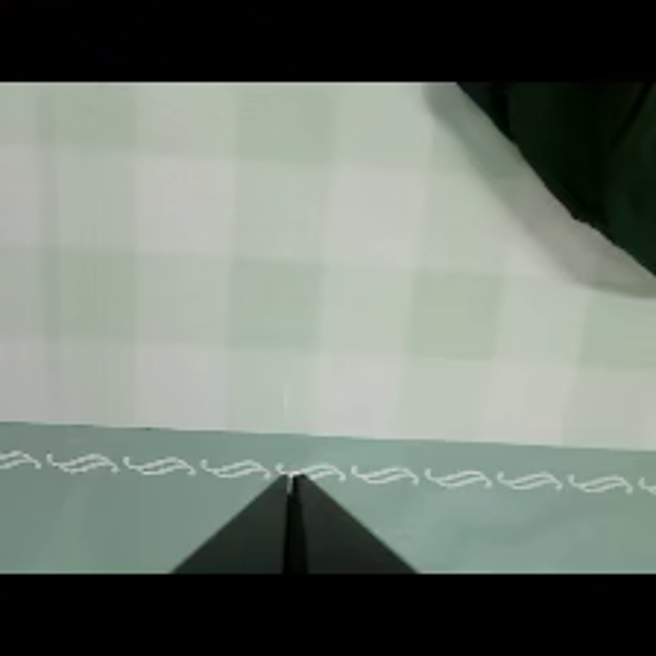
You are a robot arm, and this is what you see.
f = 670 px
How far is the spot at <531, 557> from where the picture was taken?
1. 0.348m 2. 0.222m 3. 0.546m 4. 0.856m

1

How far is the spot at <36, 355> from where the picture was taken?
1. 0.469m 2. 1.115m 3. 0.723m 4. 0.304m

4

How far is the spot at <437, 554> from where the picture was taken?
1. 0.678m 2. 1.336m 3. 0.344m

3

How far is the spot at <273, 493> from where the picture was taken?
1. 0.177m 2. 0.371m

1

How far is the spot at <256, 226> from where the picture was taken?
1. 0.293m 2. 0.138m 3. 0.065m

1

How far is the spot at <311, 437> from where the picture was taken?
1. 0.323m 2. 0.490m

1

